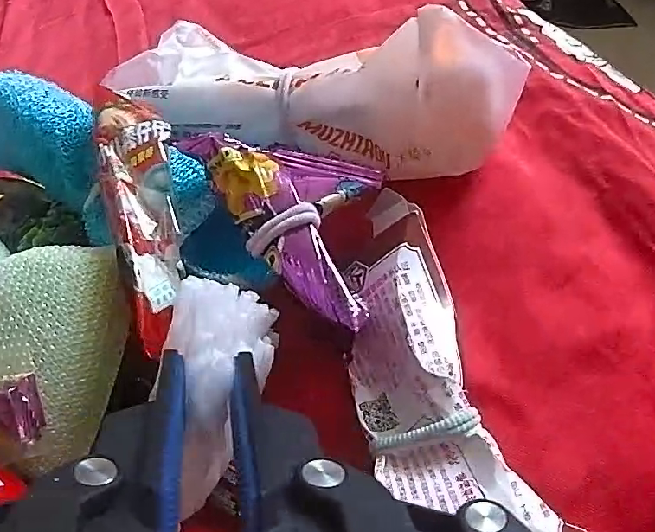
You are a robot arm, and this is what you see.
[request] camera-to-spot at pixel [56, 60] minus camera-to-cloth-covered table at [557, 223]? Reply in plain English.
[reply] About 14.2 centimetres further away.
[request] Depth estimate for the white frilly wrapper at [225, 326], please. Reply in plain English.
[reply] Its depth is about 12.2 centimetres.
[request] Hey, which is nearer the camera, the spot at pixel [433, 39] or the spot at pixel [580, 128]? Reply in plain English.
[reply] It looks like the spot at pixel [433, 39] is nearer.
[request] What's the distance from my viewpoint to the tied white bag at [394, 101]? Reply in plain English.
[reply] Somewhere near 17.4 centimetres.
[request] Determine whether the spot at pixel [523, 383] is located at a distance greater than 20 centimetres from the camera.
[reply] no
